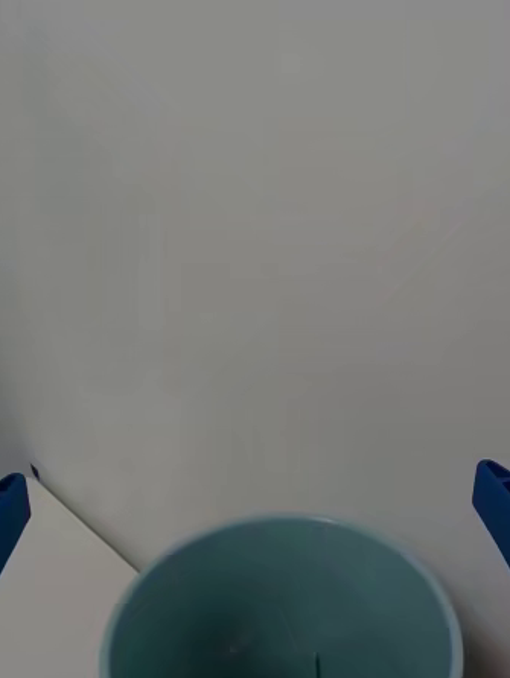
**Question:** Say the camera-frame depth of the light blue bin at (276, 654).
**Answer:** 15.1 in.

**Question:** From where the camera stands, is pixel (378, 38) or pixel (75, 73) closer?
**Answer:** Pixel (378, 38).

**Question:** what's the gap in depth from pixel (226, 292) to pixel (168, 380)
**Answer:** 3.7 in.

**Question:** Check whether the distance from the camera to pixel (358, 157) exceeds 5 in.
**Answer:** Yep.

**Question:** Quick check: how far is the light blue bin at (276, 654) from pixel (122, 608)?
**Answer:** 5.1 in.

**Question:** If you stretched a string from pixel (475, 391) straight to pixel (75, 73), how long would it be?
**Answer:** 15.5 in.

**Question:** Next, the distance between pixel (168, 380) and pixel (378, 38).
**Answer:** 12.5 in.

